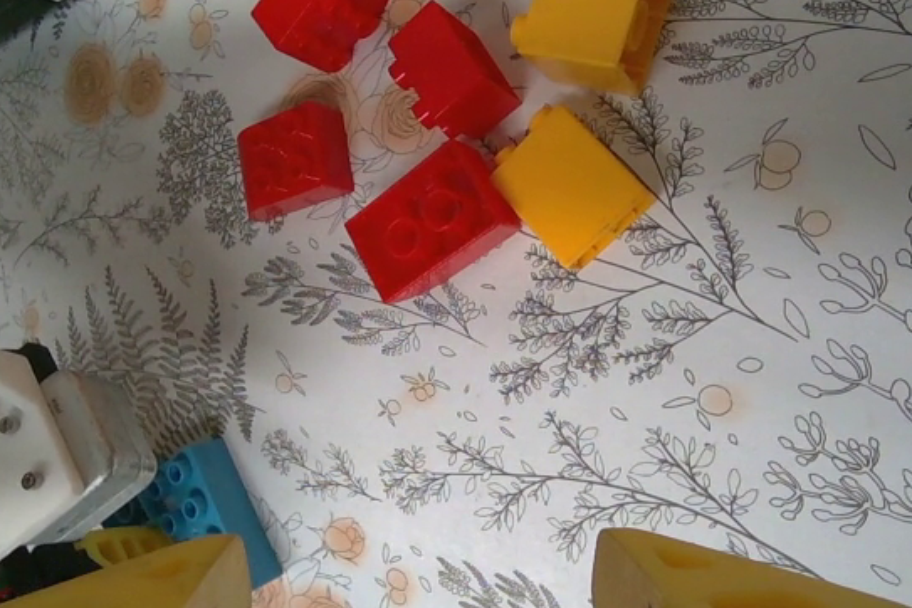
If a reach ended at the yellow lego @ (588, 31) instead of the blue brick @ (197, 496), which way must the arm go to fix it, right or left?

Left.

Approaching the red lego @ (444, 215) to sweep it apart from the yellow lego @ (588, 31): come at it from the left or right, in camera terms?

Right.

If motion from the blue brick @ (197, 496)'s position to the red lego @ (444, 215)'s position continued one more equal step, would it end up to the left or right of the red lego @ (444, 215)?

Right.

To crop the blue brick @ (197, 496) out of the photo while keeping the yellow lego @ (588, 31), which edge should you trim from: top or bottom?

Bottom.

